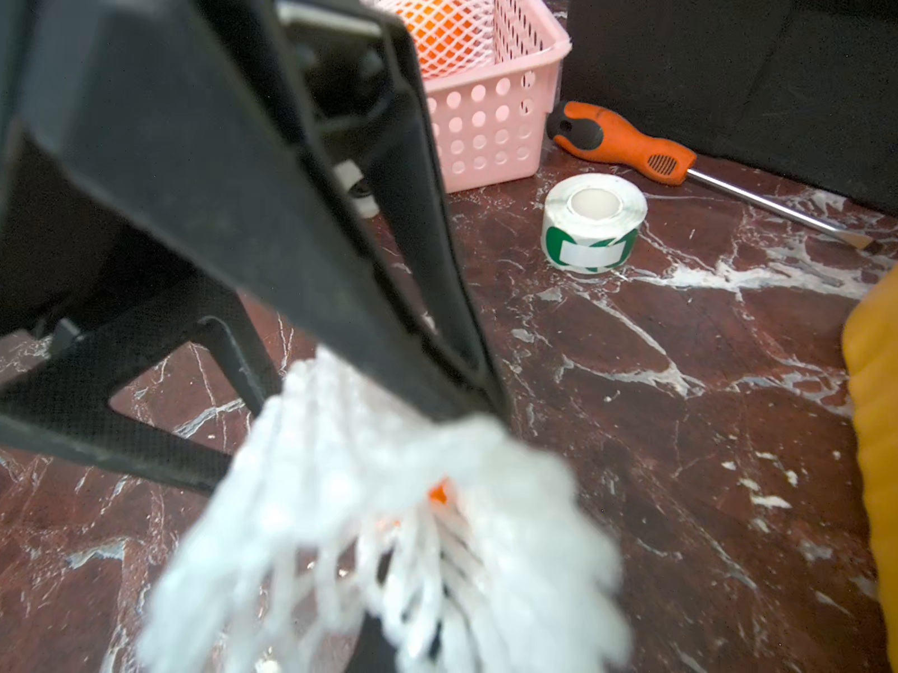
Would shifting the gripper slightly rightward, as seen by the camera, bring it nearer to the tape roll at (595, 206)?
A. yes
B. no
A
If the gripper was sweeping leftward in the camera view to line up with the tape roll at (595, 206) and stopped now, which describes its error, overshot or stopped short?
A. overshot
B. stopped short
A
